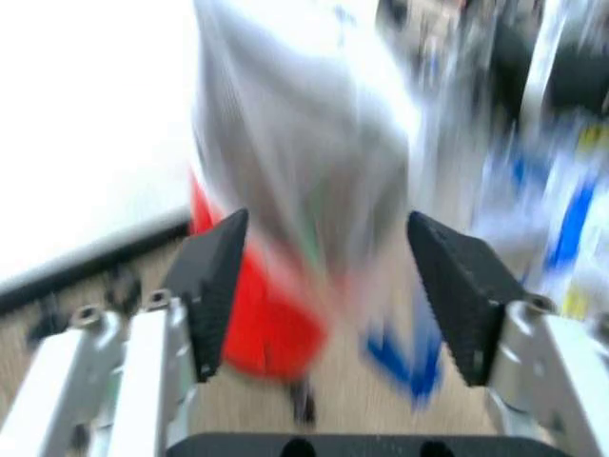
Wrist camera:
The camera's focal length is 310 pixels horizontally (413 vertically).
closest to lens, point column 258, row 401 or point column 569, row 253:
point column 258, row 401
camera depth of point column 138, row 228 (inches):
21.5
point column 145, row 86 distance to camera (inches):
17.1
estimated depth of point column 273, row 415 (inches):
18.8
point column 565, row 265 z-depth (inches):
24.3
dist point column 56, row 63 to point column 273, row 415 (inches):
17.8
point column 56, row 63 range from camera (inches):
14.2
